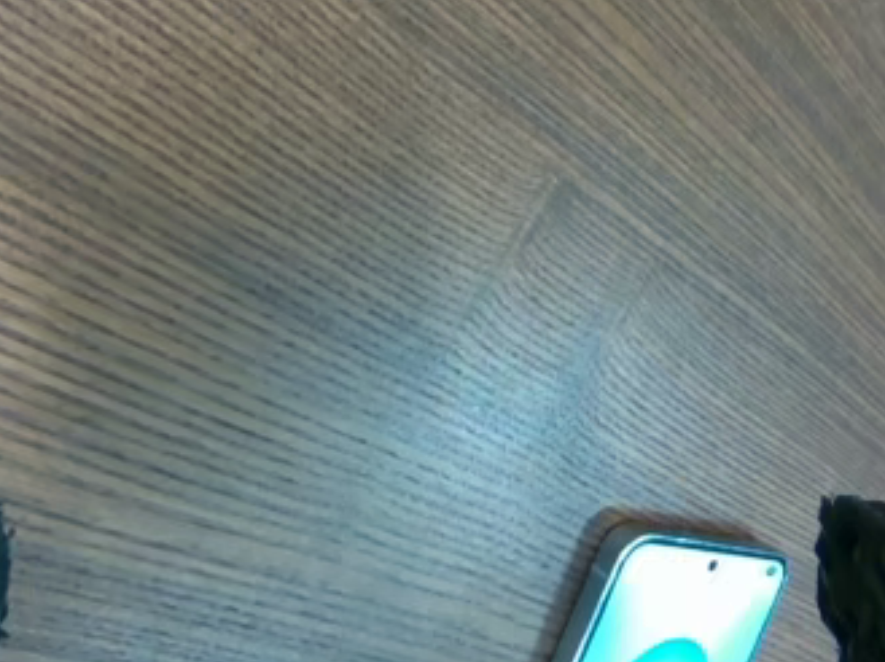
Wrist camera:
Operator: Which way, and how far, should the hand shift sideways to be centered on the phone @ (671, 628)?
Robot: right 0.062 meters
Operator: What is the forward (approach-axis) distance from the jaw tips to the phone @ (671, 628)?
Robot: around 0.082 meters
